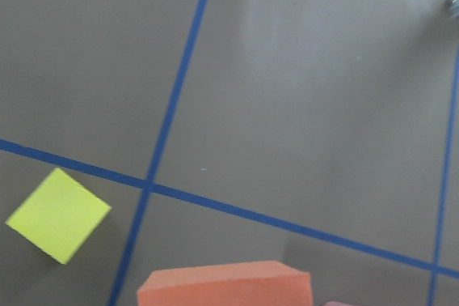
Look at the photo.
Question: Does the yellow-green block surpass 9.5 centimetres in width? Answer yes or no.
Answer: no

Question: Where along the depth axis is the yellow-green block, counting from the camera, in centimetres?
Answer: about 32.0 centimetres

